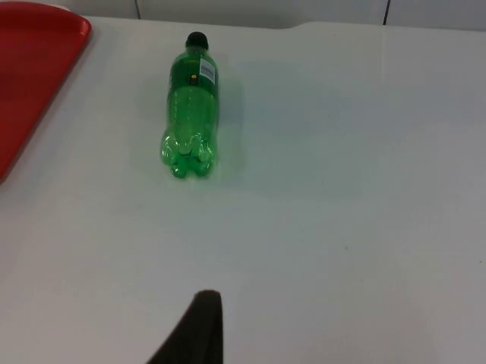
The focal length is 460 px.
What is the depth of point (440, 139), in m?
0.549
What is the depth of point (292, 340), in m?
0.396
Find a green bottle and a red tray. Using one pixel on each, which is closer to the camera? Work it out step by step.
Green bottle: pixel (187, 145), depth ≈ 48.9 cm
Red tray: pixel (42, 37), depth ≈ 71.4 cm
Depths: 48.9 < 71.4
Answer: green bottle
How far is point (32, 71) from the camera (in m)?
0.657
